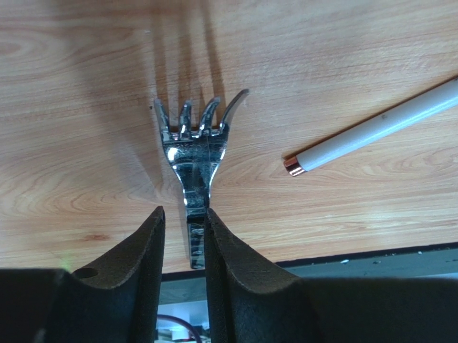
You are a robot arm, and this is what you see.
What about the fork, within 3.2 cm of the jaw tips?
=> no
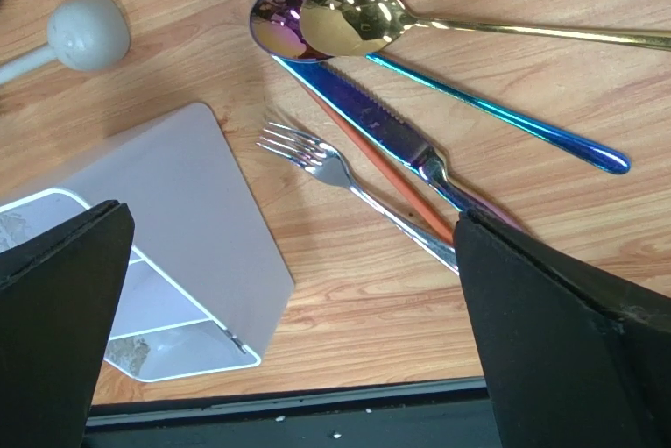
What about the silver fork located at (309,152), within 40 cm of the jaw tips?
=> yes
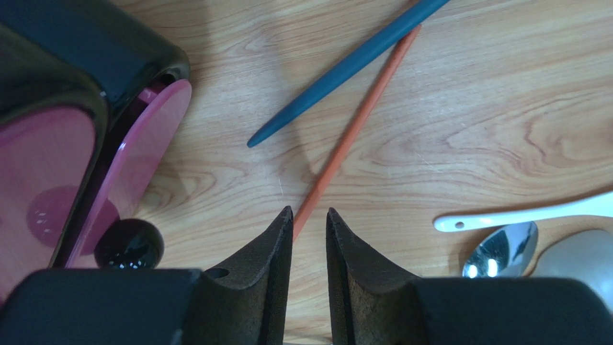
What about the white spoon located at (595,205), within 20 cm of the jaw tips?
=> yes
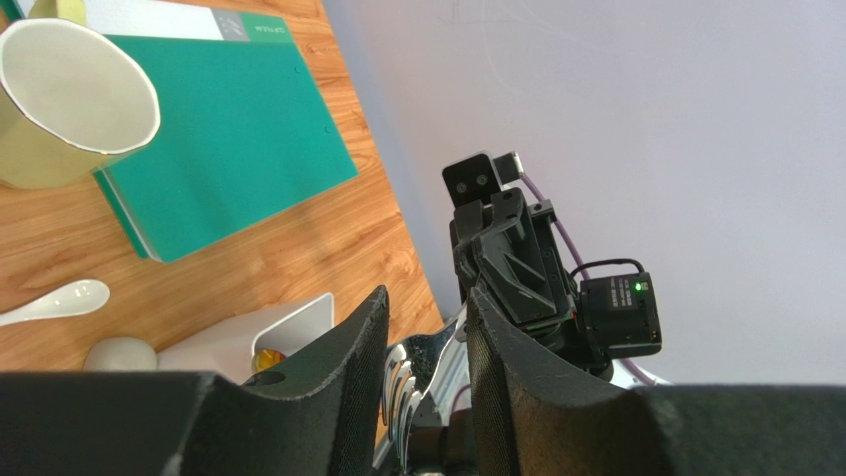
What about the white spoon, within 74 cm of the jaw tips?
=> yes
